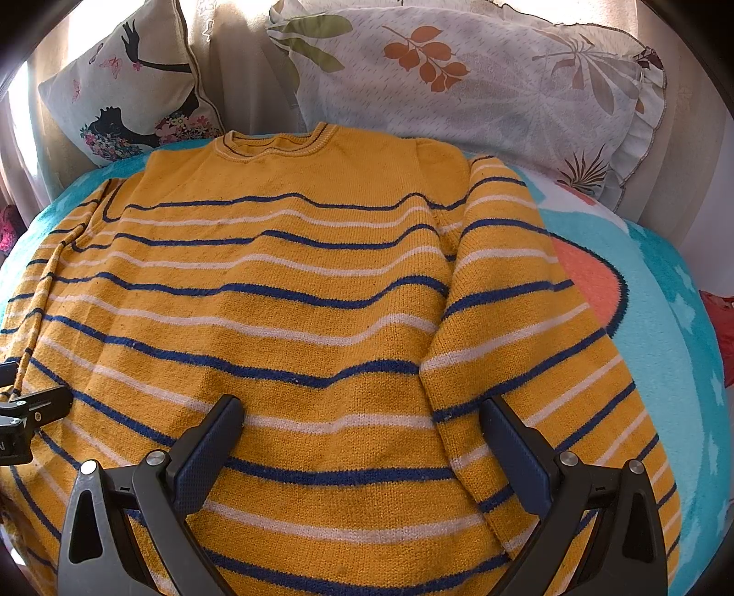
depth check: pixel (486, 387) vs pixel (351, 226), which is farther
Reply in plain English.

Comparing pixel (351, 226) and pixel (486, 387), the more distant object is pixel (351, 226).

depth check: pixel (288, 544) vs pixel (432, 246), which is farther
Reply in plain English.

Comparing pixel (432, 246) and pixel (288, 544), the more distant object is pixel (432, 246).

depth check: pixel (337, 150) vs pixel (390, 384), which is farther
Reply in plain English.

Comparing pixel (390, 384) and pixel (337, 150), the more distant object is pixel (337, 150).

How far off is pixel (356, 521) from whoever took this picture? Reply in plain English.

Along the camera's viewing axis, pixel (356, 521) is 0.077 m out.

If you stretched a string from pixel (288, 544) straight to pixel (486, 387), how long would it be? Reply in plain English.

The direct distance between pixel (288, 544) and pixel (486, 387) works out to 0.097 m.

